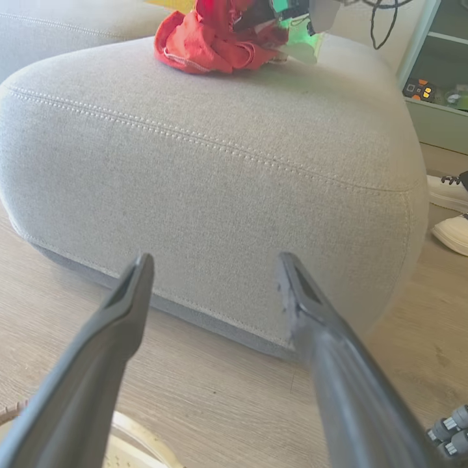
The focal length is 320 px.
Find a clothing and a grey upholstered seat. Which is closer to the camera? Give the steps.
Clothing: pixel (212, 43), depth ≈ 37.8 cm
Grey upholstered seat: pixel (212, 168), depth ≈ 32.4 cm
Compare the depths: 32.4 < 37.8
Answer: grey upholstered seat
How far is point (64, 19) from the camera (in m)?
0.740
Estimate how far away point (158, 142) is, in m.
0.336
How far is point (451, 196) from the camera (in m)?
0.974
